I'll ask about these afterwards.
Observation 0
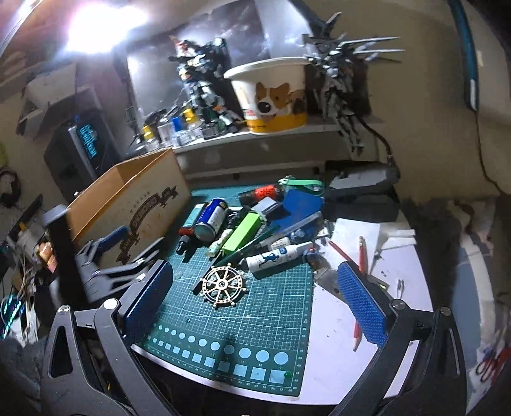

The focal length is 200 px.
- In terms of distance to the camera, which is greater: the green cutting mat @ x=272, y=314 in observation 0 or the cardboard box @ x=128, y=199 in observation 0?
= cardboard box
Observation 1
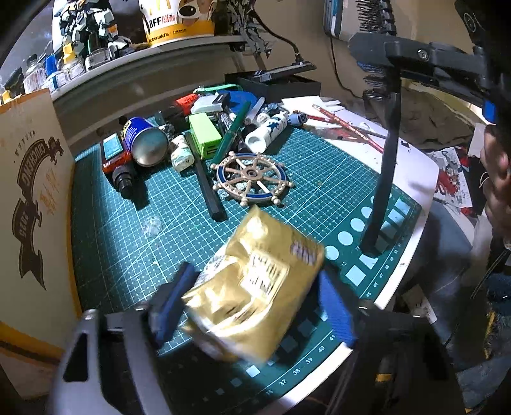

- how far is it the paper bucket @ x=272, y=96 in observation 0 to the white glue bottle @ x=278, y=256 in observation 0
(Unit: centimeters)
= 27.5
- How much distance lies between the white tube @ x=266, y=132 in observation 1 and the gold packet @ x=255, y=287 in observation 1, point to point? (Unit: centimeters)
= 16.7
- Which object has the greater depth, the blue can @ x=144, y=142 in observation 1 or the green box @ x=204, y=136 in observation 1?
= green box
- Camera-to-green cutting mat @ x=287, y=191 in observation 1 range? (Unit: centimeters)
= 17.3
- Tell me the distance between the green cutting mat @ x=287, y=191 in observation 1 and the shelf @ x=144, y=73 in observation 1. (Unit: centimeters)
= 41.2
